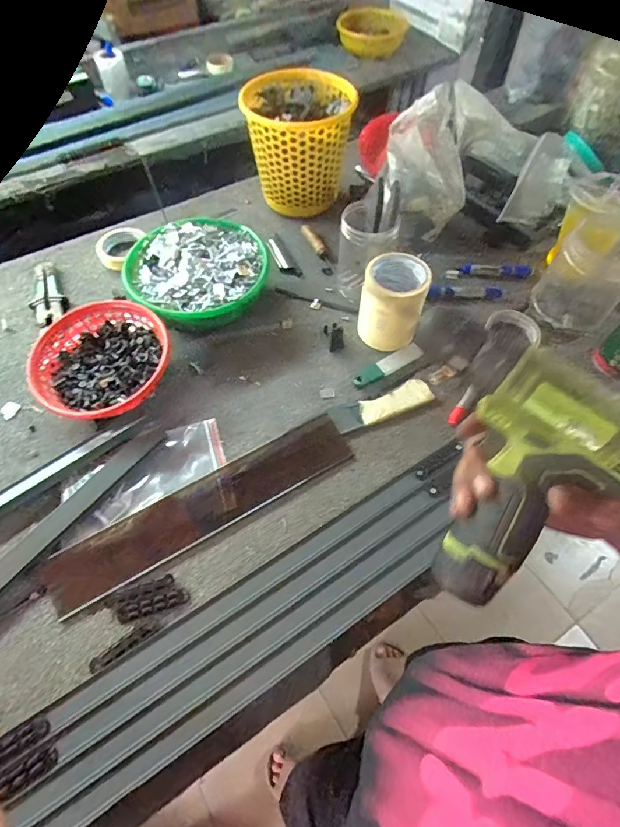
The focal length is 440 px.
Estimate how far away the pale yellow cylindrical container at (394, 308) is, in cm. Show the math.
Opposite edges: (406, 253), (374, 349)
True size ≈ 15.7 cm
Size in pixels = √((406 - 374)² + (349 - 253)²) = 101 px
Distance = focal length · true size / size in pixels = 440 · 15.7 / 101 = 68.4 cm
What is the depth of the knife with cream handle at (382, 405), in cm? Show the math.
Opposite edges: (334, 424), (429, 387)
True size ≈ 15.1 cm
Size in pixels = √((429 - 334)² + (424 - 387)²) = 102 px
Distance = focal length · true size / size in pixels = 440 · 15.1 / 102 = 65.1 cm
